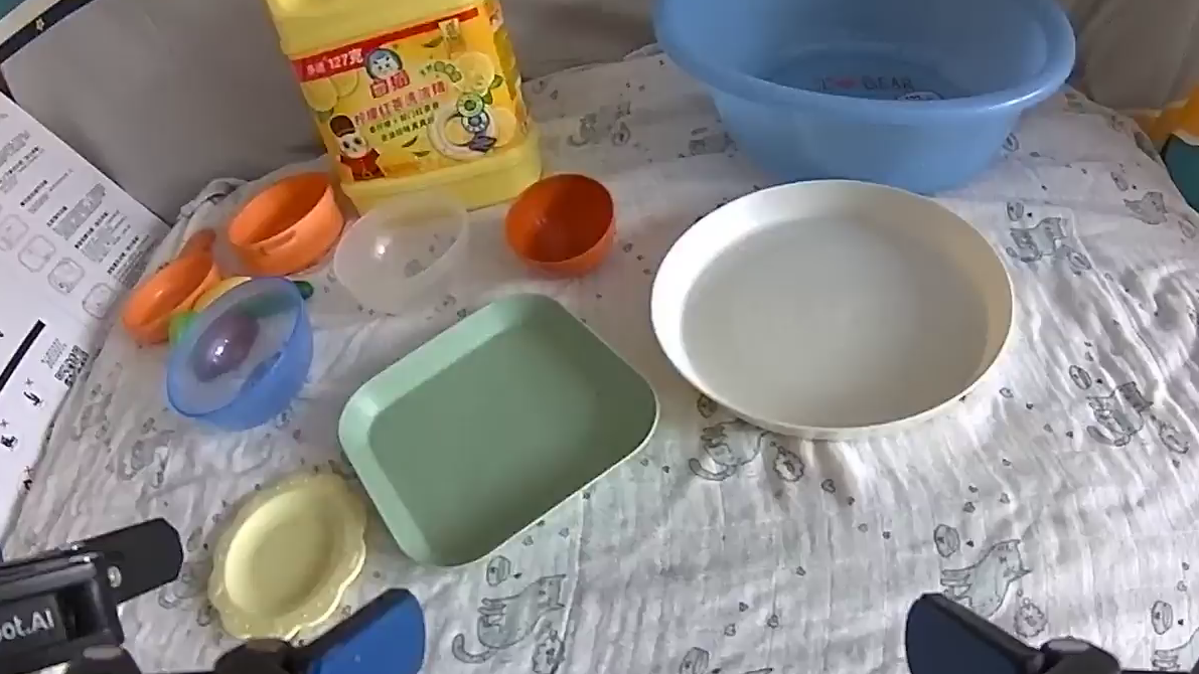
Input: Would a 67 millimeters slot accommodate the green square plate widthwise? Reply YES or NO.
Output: NO
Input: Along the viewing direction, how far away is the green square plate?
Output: 381 millimeters
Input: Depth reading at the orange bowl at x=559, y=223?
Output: 447 millimeters
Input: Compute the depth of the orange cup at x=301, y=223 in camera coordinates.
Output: 478 millimeters
